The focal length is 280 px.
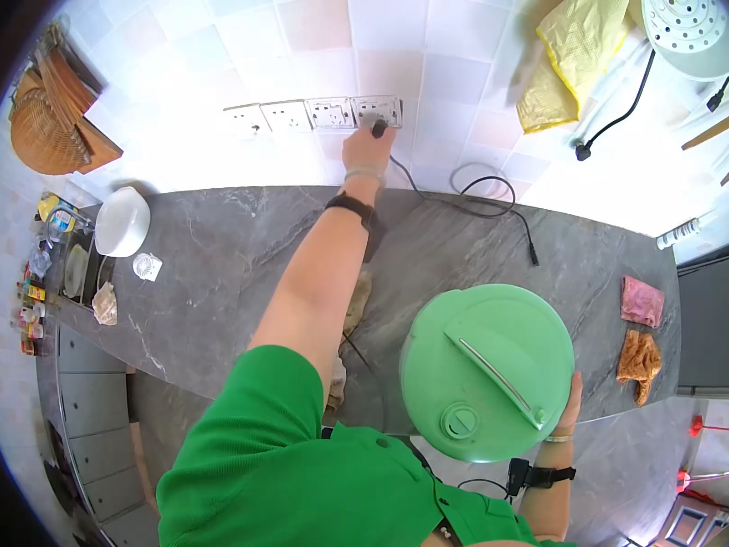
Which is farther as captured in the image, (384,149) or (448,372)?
(384,149)

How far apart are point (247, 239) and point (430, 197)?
0.497m

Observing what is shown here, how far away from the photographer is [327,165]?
0.645m

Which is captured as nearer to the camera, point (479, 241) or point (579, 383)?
point (579, 383)

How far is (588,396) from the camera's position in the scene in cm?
53.6

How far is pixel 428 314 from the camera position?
38.1 cm

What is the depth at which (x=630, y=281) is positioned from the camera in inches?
23.08

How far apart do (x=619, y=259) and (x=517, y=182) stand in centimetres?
48.3

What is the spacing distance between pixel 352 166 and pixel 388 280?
304 millimetres

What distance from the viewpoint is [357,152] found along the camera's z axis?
0.410 metres

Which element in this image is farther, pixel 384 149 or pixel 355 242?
pixel 384 149

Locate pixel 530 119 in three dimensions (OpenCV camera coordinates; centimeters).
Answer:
(24.2, -23.5, 31.9)

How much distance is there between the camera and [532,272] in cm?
62.8

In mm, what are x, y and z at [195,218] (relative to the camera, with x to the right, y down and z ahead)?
(-541, -171, 761)

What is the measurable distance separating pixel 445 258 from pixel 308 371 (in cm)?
51.2

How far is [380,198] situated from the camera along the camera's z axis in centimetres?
67.9

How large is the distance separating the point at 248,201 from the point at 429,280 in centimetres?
55.4

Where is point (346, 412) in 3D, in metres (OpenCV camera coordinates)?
(-0.046, 0.315, 0.586)

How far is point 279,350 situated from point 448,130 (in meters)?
0.468

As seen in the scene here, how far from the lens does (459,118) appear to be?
1.389 feet

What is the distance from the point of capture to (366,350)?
2.043 feet
